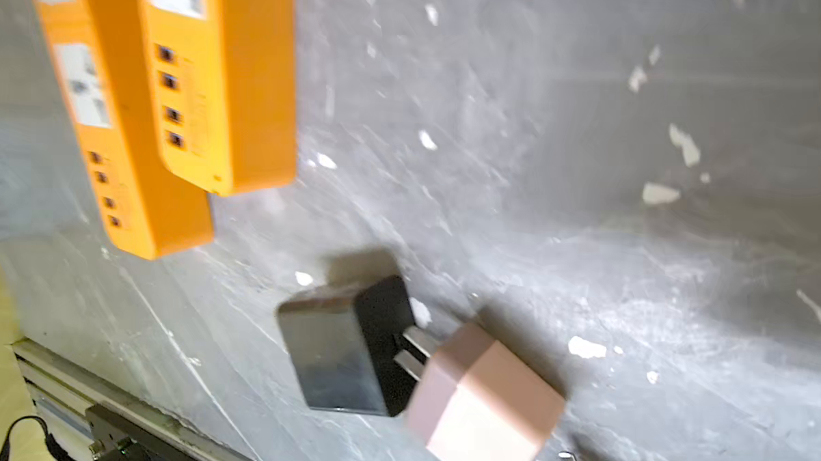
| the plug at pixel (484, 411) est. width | 4.3cm. |
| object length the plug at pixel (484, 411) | 6.2cm. |
